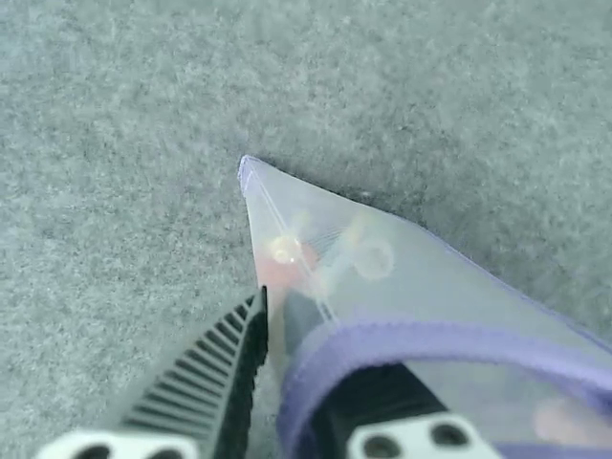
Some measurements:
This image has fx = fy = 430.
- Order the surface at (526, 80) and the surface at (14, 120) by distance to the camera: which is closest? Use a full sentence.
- Of the surface at (526, 80) and the surface at (14, 120), the shallower in depth is the surface at (14, 120).
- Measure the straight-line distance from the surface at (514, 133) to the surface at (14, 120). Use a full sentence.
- The segment joining the surface at (514, 133) and the surface at (14, 120) has a length of 340 millimetres.
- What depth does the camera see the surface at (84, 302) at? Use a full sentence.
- The distance between the lens and the surface at (84, 302) is 262 millimetres.
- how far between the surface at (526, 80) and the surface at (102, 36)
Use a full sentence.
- A string stretched from the surface at (526, 80) to the surface at (102, 36) would measure 303 millimetres.
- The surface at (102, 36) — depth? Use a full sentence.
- In this image, the depth of the surface at (102, 36) is roughly 276 millimetres.
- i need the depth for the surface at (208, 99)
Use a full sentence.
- The camera is separated from the surface at (208, 99) by 285 millimetres.
